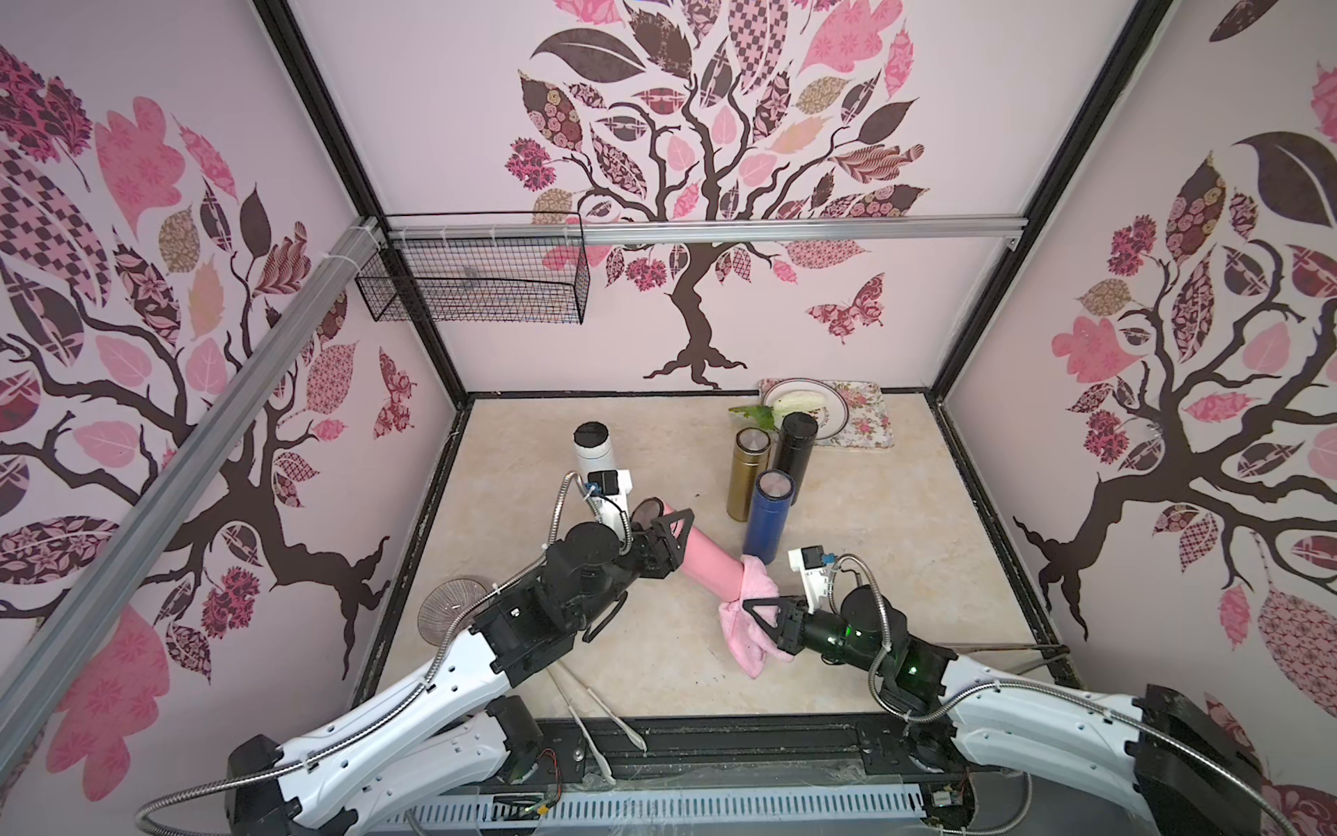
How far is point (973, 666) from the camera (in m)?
0.590
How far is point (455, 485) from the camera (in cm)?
107.2
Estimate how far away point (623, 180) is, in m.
0.891
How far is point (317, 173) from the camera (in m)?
0.801
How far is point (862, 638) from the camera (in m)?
0.612
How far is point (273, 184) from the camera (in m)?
0.676
